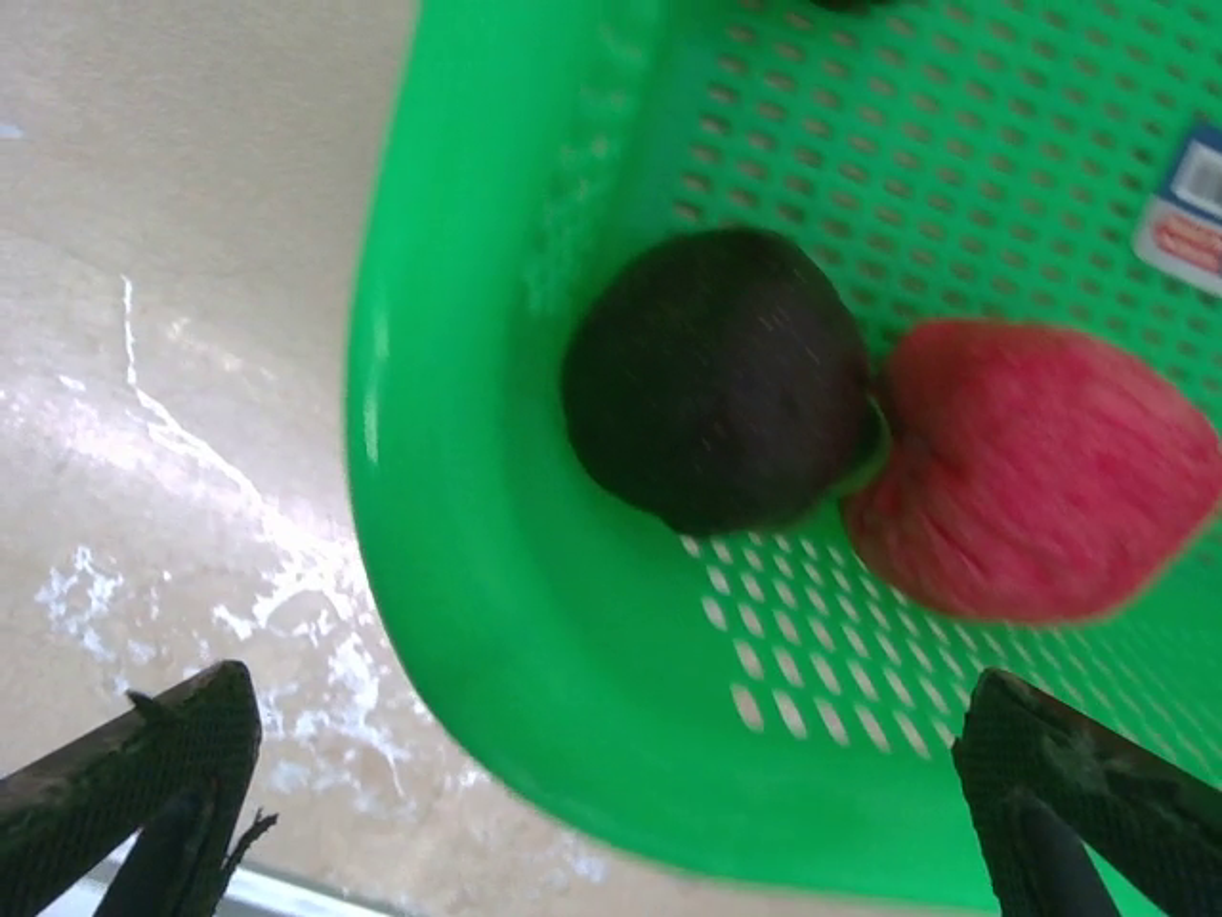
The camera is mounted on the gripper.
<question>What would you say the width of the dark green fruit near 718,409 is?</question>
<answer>Approx. 56 mm</answer>
